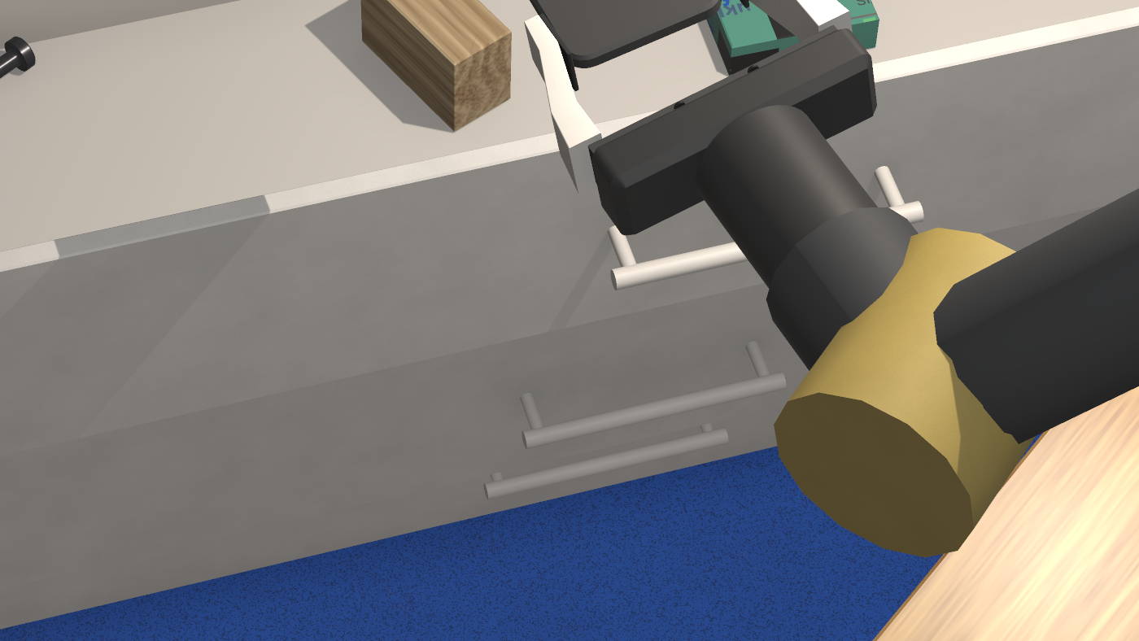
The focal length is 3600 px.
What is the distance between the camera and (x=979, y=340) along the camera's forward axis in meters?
1.312

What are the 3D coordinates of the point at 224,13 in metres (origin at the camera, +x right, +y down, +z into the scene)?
(-0.191, -0.170, 1.991)

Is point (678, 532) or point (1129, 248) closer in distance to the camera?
point (1129, 248)

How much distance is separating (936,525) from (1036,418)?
56 millimetres

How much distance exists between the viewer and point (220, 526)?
2.172m

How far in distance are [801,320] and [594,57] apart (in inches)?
6.86

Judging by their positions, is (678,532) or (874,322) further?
(678,532)

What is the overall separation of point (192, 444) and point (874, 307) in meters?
0.824

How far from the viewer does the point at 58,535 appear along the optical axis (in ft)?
6.984

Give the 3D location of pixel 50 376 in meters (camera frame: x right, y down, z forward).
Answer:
(-0.256, 0.027, 1.771)

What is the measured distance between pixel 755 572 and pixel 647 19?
3.129ft

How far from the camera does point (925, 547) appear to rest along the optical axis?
135.1cm

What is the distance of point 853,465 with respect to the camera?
4.394 ft

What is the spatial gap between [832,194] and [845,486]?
11.8cm

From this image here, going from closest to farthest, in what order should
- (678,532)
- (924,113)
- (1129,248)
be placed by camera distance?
(1129,248) < (924,113) < (678,532)

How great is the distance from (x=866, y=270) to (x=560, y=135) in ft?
0.512

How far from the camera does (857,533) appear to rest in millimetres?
1371

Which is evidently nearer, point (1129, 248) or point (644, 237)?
point (1129, 248)

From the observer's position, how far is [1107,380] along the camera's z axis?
1.299m

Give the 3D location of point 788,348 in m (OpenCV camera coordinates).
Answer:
(0.134, 0.017, 2.201)

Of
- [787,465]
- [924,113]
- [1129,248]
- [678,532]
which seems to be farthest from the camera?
[678,532]

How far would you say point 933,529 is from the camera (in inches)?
52.75

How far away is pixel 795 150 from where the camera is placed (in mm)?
1409
